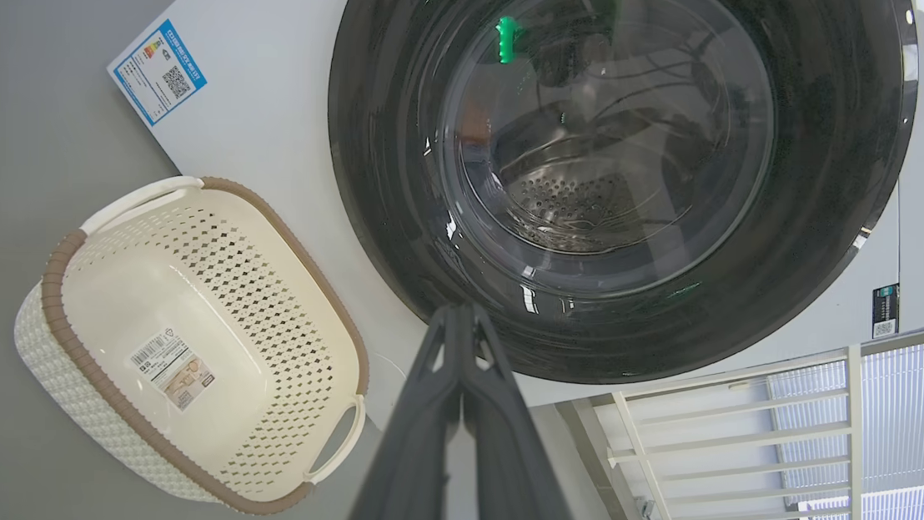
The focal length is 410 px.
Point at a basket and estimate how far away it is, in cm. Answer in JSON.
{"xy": [189, 342], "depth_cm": 45.3}
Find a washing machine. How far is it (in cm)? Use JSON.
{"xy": [608, 142], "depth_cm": 38.5}
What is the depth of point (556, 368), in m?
0.448
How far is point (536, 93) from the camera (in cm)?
37.4
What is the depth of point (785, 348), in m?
0.424
